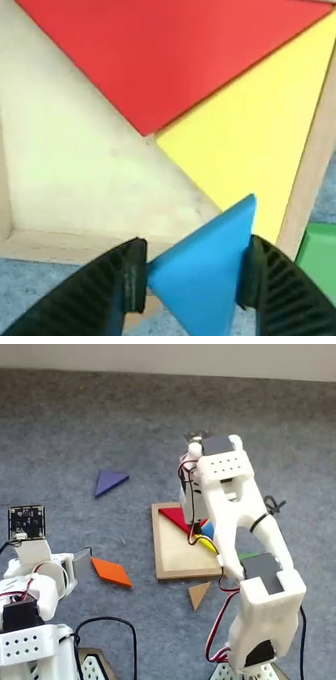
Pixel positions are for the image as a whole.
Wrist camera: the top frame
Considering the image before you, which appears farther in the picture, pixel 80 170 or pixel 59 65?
pixel 80 170

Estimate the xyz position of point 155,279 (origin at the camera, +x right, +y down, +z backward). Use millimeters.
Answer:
(-3, 28, -116)

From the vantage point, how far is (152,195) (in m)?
0.173

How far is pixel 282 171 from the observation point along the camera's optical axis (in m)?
0.157

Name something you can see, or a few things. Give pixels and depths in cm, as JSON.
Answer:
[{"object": "yellow triangle", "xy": [255, 145], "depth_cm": 15.1}, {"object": "blue triangle", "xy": [199, 293], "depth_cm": 12.0}, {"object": "red triangle", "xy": [152, 32], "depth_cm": 13.2}]

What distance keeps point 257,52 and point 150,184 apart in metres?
0.063

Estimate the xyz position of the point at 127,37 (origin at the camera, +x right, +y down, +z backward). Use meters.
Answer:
(-0.012, -0.038, -0.133)

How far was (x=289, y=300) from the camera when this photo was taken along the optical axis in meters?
0.099

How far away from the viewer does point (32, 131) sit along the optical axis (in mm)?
161

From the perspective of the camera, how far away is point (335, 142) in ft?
0.496

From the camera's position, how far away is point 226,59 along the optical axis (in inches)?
5.32

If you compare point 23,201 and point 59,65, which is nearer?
point 59,65

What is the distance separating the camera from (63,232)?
186 mm

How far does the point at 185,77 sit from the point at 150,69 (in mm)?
11

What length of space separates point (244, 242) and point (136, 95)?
56 millimetres

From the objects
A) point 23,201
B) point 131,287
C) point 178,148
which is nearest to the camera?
point 131,287

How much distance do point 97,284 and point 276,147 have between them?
7.8 centimetres

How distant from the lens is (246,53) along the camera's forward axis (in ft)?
0.439
